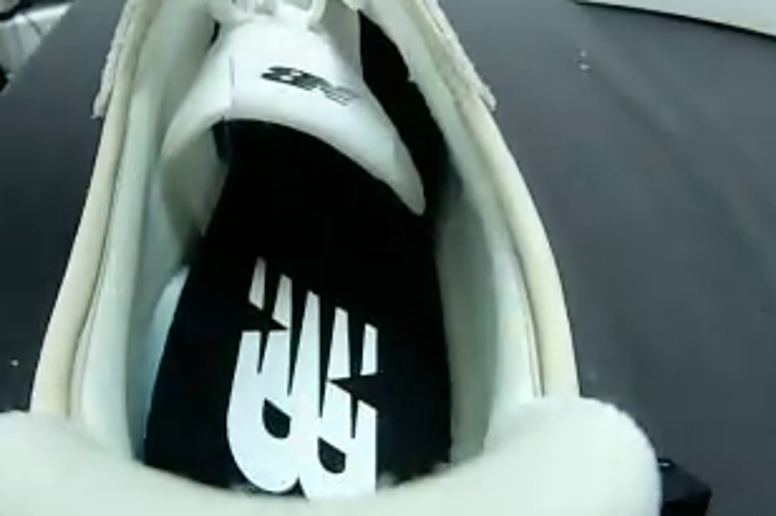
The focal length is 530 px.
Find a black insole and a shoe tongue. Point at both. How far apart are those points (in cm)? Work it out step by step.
Black insole: at (275, 421), depth ≈ 9.8 cm
Shoe tongue: at (275, 69), depth ≈ 11.0 cm
Gap across the image ≈ 7.2 cm
Depth gap = 11.0 - 9.8 = 1.2 cm
Distance = √(gap across the image² + depth gap²) = √(7.2² + 1.2²) = 7.3 cm
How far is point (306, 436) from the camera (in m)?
0.10
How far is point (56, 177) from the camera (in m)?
0.21
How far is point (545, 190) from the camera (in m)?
0.20
